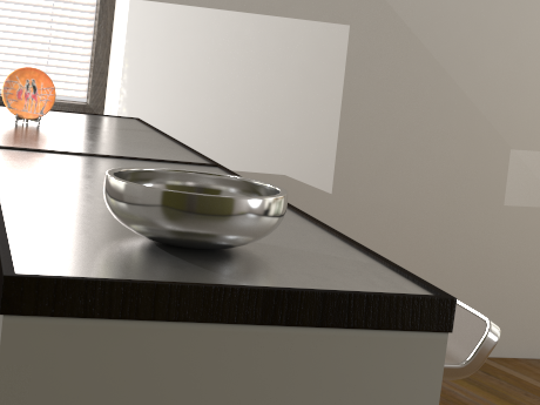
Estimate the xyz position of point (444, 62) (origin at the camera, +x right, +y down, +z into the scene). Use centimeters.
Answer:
(89, -71, 526)

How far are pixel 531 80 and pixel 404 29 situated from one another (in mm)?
769

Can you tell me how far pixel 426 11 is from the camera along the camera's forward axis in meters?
5.19

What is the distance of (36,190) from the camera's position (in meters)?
2.13

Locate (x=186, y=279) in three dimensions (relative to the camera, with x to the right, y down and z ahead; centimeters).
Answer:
(-12, 11, 150)

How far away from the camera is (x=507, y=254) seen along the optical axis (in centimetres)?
555

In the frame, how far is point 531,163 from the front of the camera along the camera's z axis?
5.50m

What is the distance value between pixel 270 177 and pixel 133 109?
29.8 inches

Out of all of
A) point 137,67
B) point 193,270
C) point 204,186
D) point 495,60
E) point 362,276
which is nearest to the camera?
point 193,270

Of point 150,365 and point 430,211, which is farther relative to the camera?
point 430,211

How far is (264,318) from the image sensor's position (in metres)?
1.49

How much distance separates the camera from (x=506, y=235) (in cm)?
553

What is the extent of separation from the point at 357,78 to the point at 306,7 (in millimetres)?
436

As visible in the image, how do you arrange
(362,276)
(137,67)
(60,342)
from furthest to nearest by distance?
1. (137,67)
2. (362,276)
3. (60,342)

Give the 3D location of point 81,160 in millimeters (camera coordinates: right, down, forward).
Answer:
(-494, -111, 2726)

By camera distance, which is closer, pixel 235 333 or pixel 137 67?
pixel 235 333

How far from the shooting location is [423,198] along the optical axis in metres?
5.36

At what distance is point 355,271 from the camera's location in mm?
1700

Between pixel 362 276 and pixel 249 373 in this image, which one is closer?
pixel 249 373

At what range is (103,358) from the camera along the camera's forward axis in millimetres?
1436

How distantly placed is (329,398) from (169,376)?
0.24 m

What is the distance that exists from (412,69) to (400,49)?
12 cm

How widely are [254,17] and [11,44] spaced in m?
1.17
